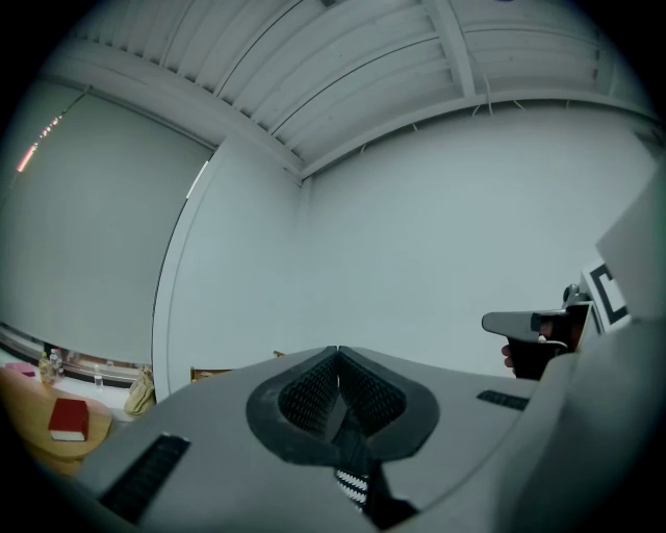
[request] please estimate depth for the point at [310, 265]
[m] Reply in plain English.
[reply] I'd estimate 1.42 m.
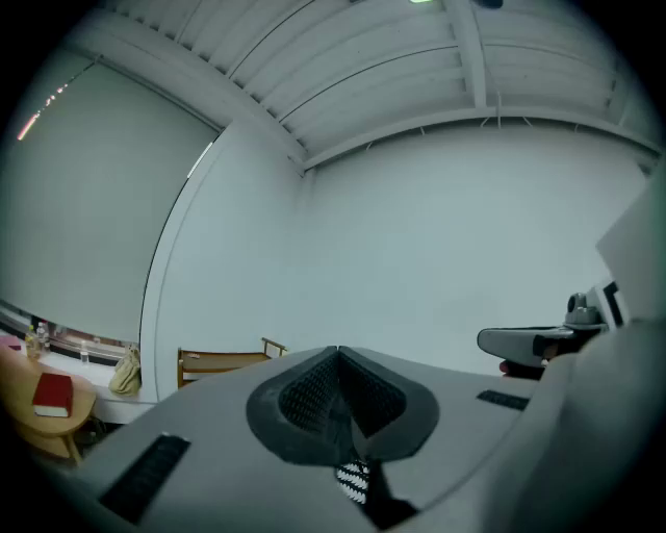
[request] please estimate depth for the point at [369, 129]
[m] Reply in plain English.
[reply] I'd estimate 1.28 m.
